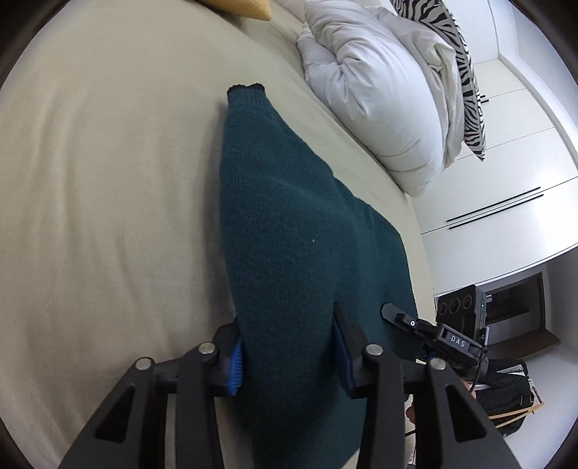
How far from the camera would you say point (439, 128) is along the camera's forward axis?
417 millimetres

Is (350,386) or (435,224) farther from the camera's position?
(435,224)

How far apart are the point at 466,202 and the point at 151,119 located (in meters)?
1.923

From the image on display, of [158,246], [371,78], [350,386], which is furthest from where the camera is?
[371,78]

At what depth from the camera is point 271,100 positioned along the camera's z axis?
209mm

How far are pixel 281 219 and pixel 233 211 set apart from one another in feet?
0.079

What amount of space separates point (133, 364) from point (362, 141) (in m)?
0.526

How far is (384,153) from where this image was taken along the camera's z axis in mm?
475

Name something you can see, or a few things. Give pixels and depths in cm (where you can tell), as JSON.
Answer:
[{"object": "white cabinets", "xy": [513, 172]}, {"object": "beige bed sheet", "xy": [108, 202], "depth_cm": 7.6}]

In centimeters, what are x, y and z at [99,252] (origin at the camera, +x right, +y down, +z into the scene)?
(-8.1, 0.2, 6.9)

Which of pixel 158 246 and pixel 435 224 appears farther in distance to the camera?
pixel 435 224

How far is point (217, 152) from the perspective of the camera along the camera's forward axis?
0.136 meters

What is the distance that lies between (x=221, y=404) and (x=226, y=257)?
78 millimetres

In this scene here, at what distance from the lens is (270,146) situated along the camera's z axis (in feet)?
0.433

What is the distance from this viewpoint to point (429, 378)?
58 mm

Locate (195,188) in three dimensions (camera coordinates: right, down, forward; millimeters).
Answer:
(-54, -34, 117)

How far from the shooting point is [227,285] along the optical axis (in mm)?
120

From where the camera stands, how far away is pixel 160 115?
102 mm
